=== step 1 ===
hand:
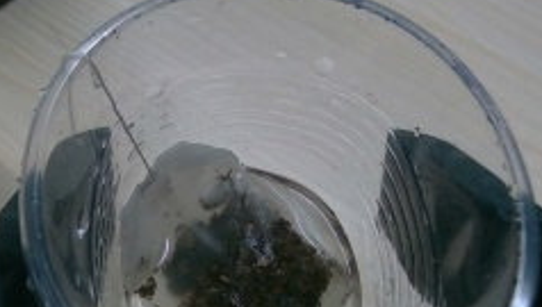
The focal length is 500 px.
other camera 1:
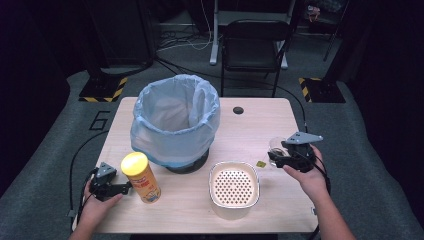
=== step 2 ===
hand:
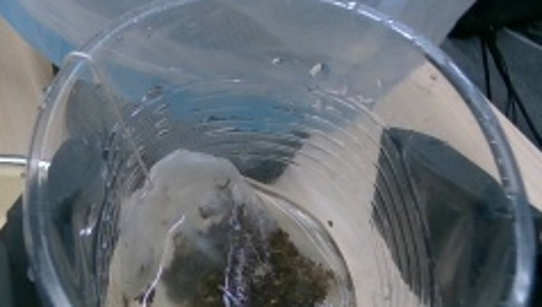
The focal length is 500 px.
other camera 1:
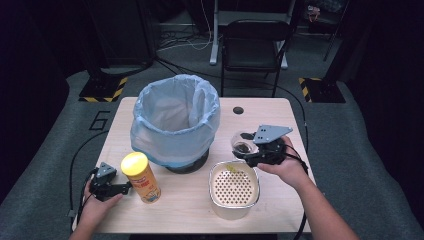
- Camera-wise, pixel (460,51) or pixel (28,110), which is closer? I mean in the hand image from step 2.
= pixel (28,110)
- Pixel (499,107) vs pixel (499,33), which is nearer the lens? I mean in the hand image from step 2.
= pixel (499,107)
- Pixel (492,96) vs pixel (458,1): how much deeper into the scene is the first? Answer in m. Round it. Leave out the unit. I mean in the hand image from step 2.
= 1.53
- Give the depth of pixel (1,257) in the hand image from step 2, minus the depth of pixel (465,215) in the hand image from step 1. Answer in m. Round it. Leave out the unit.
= -0.03
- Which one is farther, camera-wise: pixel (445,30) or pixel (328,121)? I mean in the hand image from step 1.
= pixel (445,30)
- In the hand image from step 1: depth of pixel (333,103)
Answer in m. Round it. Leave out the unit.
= 0.14
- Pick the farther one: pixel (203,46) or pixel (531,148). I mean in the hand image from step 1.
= pixel (531,148)
